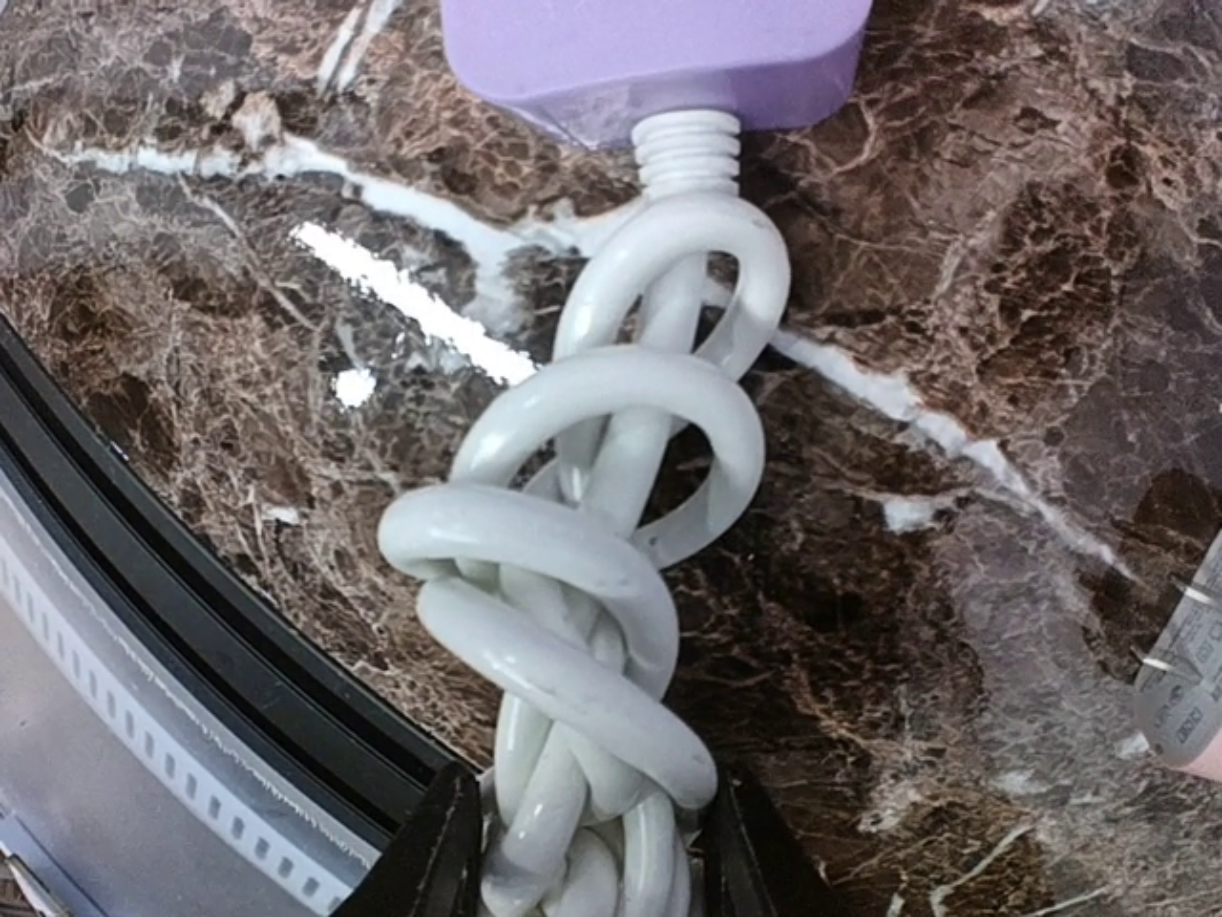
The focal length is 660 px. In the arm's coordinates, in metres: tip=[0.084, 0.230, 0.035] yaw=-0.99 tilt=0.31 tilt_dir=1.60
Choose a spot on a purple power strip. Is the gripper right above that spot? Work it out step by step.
Purple power strip: at (579, 67)
Where the gripper would land: (595, 792)
Offset right in the image ≈ 0.000 m
Offset up in the image ≈ 0.099 m
Image right, in the arm's axes = (cos(yaw), sin(yaw)) = (cos(-0.99), sin(-0.99)) = (0.549, -0.836)
Image up, in the arm's axes = (-sin(yaw), cos(yaw)) = (0.836, 0.549)
Move = offset right · image right + offset up · image up = 0.000 · (0.549, -0.836) + 0.099 · (0.836, 0.549) = (0.083, 0.054) m
New position = tip + move = (0.084, 0.230) + (0.083, 0.054) = (0.167, 0.284) m
Distance to move = √(0.083² + 0.054²) = 0.099 m
Lined up (within 0.02 m)? 0.099 ≥ 0.02, so no
